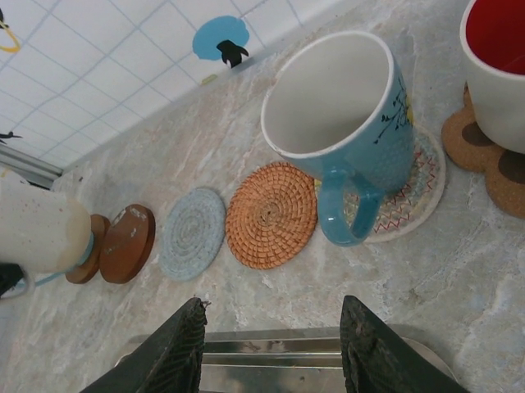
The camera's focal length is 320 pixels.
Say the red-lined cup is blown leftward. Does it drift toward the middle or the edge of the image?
the middle
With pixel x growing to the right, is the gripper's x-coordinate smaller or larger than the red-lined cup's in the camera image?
smaller
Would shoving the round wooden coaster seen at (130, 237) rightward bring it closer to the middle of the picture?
yes
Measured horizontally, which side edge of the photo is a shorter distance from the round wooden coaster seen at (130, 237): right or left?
left
